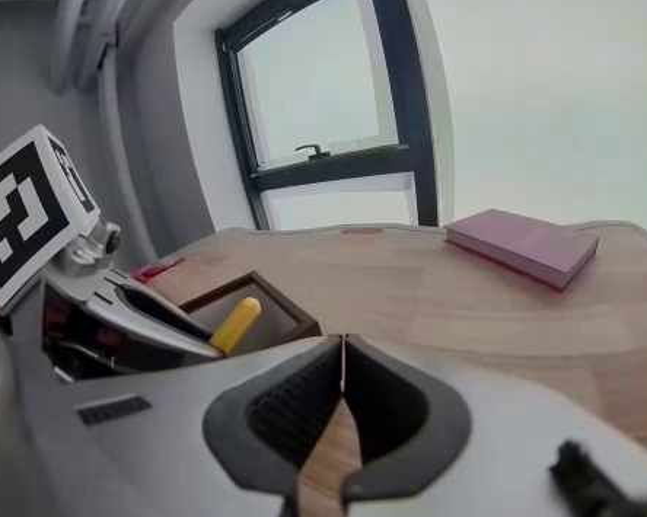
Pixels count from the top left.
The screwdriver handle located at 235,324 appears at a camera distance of 17.1 cm.
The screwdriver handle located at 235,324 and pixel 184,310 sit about 7.5 cm from each other.
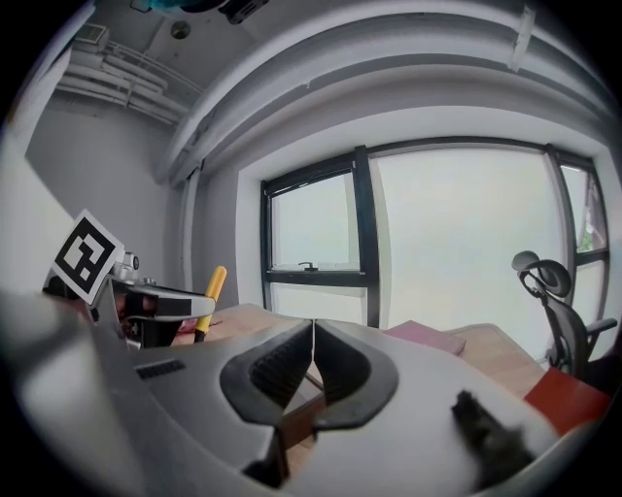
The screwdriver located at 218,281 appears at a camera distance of 18.1 cm.
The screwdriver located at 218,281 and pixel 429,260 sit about 101.9 cm from each other.
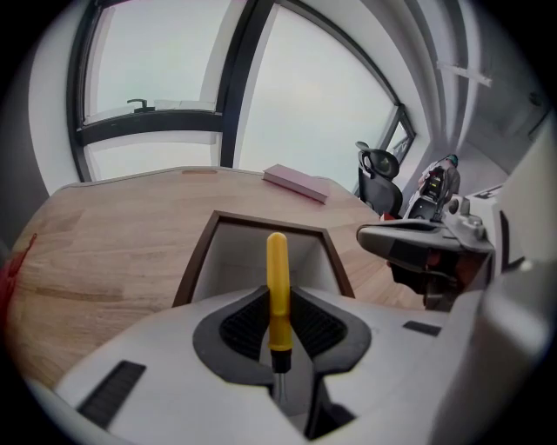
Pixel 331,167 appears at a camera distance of 117.6 cm.
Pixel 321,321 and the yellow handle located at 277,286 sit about 4.4 cm from each other.
